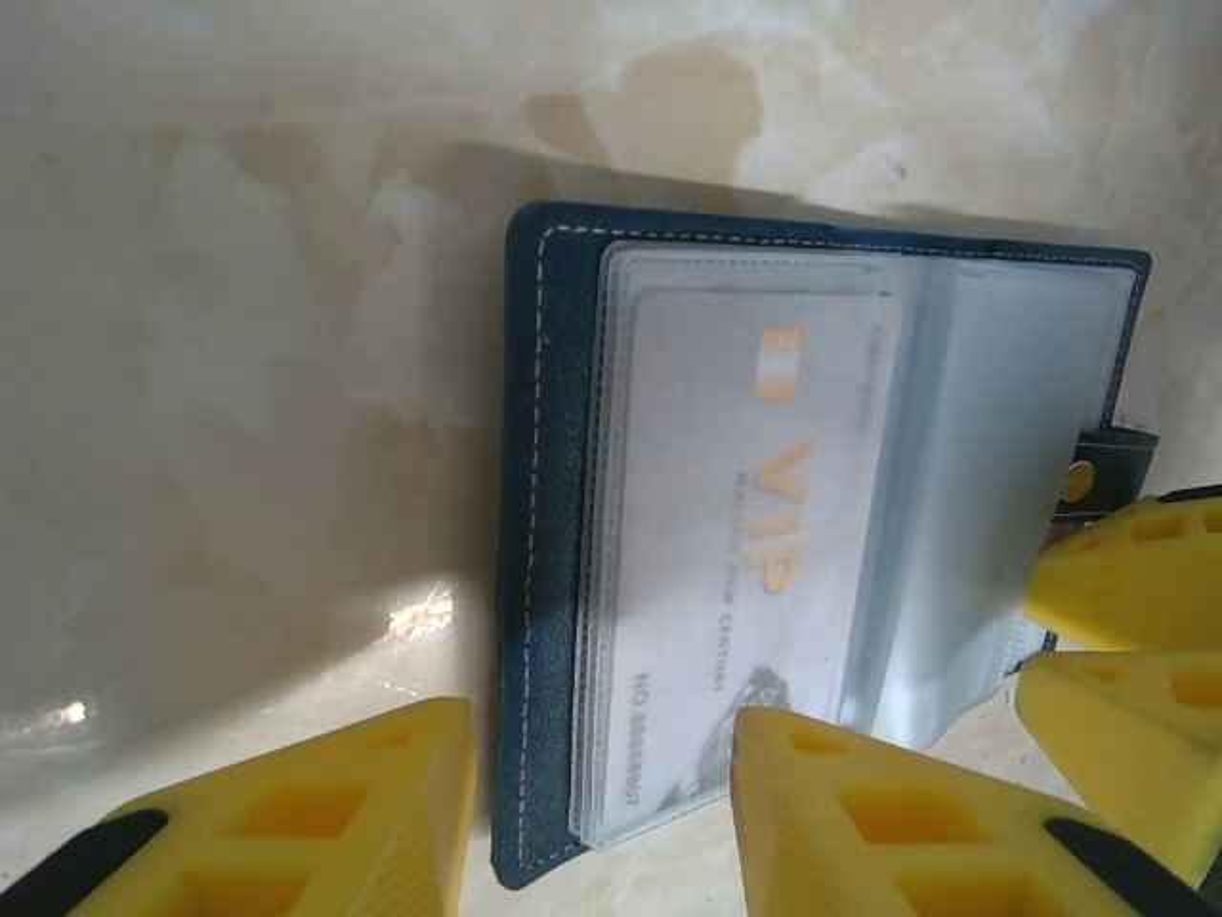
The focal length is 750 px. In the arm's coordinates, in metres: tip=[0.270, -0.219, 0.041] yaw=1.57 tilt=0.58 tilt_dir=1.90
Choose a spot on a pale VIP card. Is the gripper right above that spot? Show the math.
Pale VIP card: at (755, 516)
Going straight down, the gripper lands at: (537, 671)
Error right in the image ≈ 0.038 m
Error up in the image ≈ 0.018 m
Image right, in the arm's axes = (cos(yaw), sin(yaw)) = (cos(1.57), sin(1.57)) = (0.001, 1.000)
Image up, in the arm's axes = (-sin(yaw), cos(yaw)) = (-1.000, 0.001)
Move = error right × image right + error up × image up = 0.038 × (0.001, 1.000) + 0.018 × (-1.000, 0.001) = (-0.018, 0.038) m
Target = tip + move = (0.270, -0.219) + (-0.018, 0.038) = (0.252, -0.181) m
Length of the move = √((-0.018)² + 0.038²) = 0.042 m
Lined up (within 0.02 m)? 0.042 ≥ 0.02, so no
